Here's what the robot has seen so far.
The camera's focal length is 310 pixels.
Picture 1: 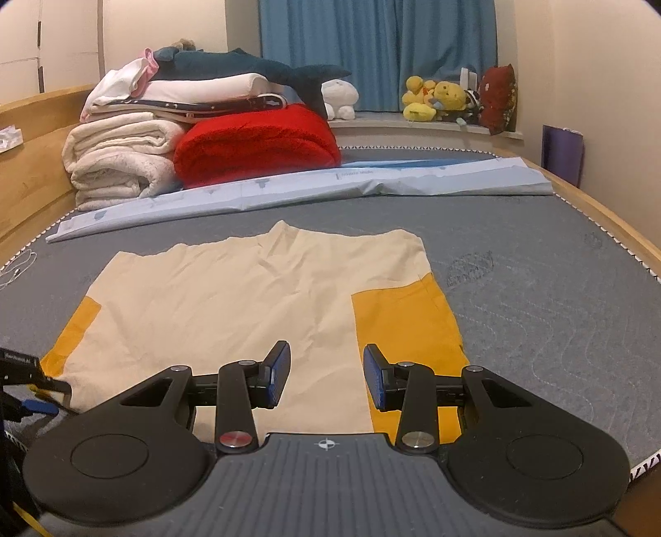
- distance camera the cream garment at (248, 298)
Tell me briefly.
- The cream garment at (248, 298) sits about 15.2 inches away.
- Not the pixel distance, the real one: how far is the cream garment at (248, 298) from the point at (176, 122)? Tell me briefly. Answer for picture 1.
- I get 39.5 inches.
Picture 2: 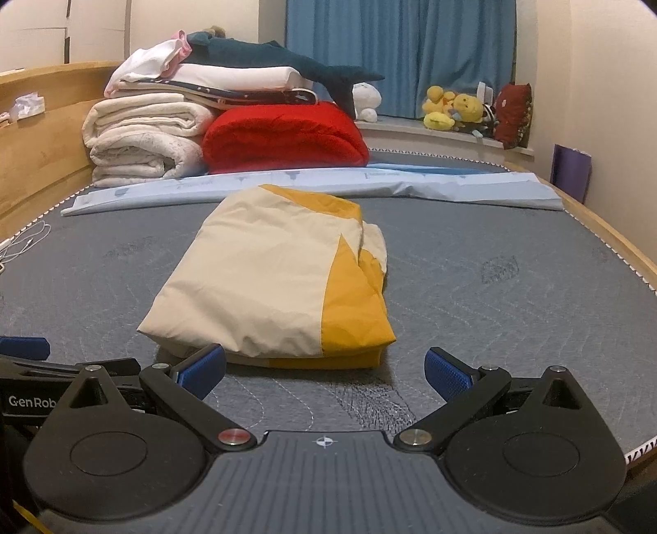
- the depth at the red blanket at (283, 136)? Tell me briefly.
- About 37.8 inches from the camera.
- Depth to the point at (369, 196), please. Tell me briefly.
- Close to 34.8 inches.
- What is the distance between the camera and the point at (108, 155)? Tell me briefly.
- Estimated at 38.8 inches.
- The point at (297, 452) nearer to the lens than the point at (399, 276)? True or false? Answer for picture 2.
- true
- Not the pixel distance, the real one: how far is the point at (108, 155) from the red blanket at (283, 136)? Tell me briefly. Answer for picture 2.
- It's about 30.7 inches.
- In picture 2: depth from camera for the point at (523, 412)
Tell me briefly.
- It's roughly 2.3 inches from the lens.
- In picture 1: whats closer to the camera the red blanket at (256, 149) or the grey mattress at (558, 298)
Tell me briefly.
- The grey mattress, it seems.
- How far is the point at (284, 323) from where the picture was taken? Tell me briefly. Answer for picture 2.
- 12.9 inches.
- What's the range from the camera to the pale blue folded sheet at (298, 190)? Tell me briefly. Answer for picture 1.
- 35.0 inches from the camera.
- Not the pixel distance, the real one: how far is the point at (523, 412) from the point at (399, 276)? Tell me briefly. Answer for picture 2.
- 18.8 inches or so.
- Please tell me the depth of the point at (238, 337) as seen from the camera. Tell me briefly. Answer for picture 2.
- 12.9 inches from the camera.
